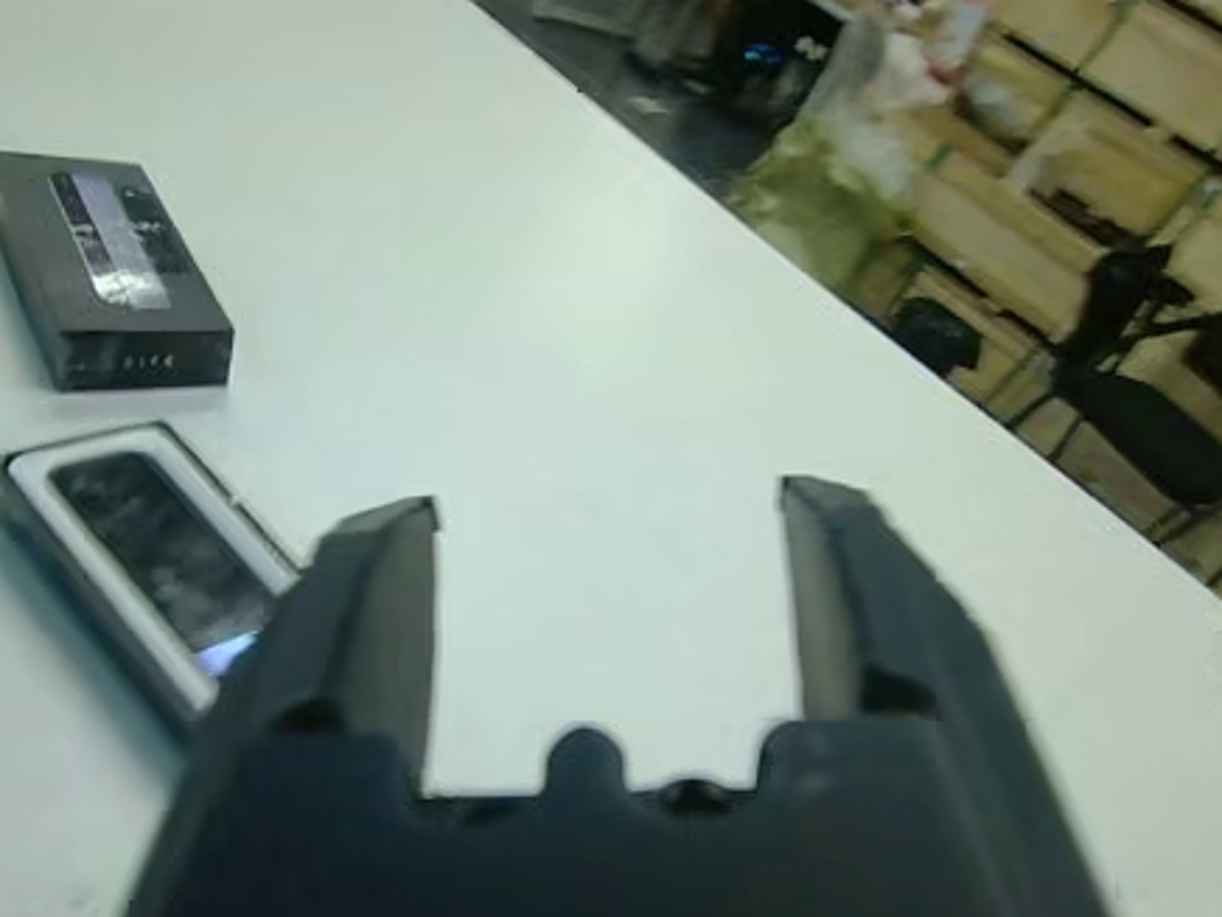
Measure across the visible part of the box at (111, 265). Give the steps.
True size ≈ 6.0 cm
Endpoints: (23, 302), (182, 237)
Size in pixels = sqrt((182 - 23)^2 + (302 - 237)^2) = 172 px
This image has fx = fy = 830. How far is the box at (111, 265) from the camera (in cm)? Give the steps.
Depth = focal length * true size / size in pixels = 830 * 6.0 / 172 = 29.0 cm
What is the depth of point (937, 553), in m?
0.43
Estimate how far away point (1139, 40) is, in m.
2.34
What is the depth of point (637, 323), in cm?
47.6
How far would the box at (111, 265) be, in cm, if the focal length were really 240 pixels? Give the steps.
Depth = focal length * true size / size in pixels = 240 * 6.0 / 172 = 8.4 cm
